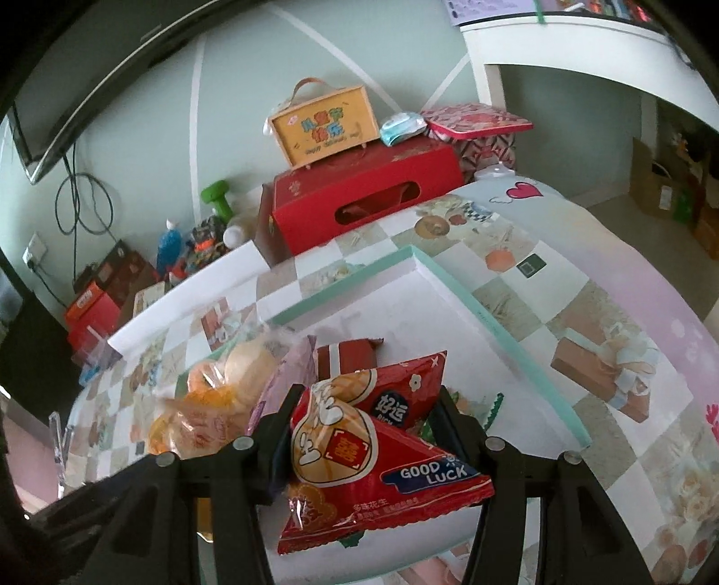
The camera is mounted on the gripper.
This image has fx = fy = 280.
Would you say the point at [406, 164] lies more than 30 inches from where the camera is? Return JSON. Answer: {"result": false}
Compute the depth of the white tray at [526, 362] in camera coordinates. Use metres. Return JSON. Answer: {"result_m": 0.154}
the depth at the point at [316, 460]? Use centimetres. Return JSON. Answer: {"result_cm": 7.5}
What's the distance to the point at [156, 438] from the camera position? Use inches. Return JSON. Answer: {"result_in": 6.0}
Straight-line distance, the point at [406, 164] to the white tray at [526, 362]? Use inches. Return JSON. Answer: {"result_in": 15.0}
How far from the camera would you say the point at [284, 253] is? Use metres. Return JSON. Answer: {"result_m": 0.480}
